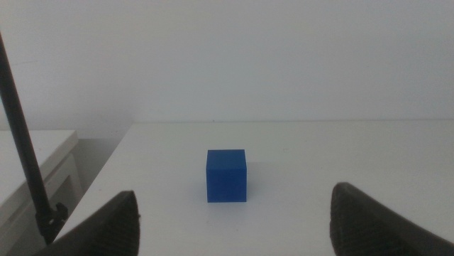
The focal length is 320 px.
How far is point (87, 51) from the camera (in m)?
0.599
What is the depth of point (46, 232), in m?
0.477
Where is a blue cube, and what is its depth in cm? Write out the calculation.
Location: (225, 161)
Edge pixels: (226, 150), (226, 201)
Size in the image = 201 - 150 = 51 px
Real size: about 6.8 cm
Depth = focal length * real size / size in the image = 320 * 6.8 / 51 = 42.7 cm
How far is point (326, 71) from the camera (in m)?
0.609
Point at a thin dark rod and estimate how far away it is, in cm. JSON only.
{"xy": [32, 175], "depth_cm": 45.0}
